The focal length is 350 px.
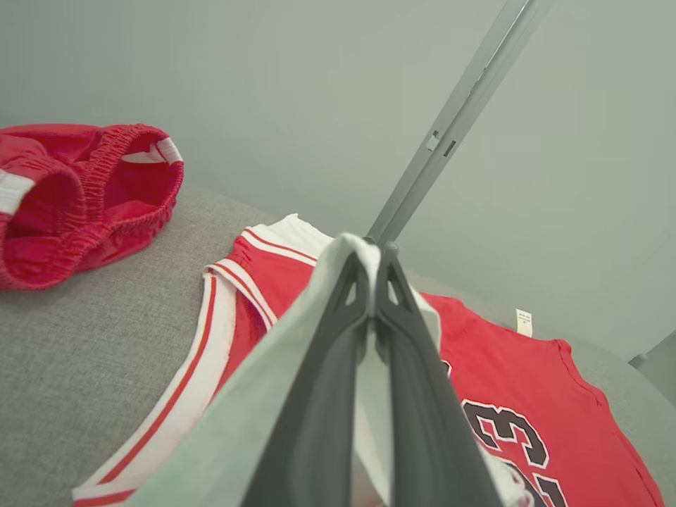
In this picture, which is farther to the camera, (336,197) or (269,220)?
(336,197)

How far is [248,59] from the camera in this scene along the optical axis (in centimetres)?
56.5

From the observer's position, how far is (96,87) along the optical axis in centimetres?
58.0

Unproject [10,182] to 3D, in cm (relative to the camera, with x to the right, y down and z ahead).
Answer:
(-15.5, -3.4, 16.5)

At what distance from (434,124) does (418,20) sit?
0.177 metres

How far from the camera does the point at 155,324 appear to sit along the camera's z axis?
21.1 cm

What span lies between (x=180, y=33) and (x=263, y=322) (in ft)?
1.774

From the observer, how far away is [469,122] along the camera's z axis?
0.638 metres

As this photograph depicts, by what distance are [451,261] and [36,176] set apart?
776 millimetres

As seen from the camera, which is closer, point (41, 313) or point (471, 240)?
point (41, 313)

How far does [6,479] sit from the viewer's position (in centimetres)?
13.3

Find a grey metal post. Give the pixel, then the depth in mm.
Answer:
[459,120], 636 mm

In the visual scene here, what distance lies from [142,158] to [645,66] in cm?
84.2

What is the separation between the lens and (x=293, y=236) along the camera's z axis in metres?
0.367

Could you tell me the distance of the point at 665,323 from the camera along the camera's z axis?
3.163 feet

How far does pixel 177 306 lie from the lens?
227 mm

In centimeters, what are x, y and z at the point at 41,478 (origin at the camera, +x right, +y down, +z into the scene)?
(-11.7, 8.9, 13.8)

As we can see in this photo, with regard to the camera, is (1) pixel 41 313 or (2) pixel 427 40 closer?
(1) pixel 41 313

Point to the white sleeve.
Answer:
[289,346]
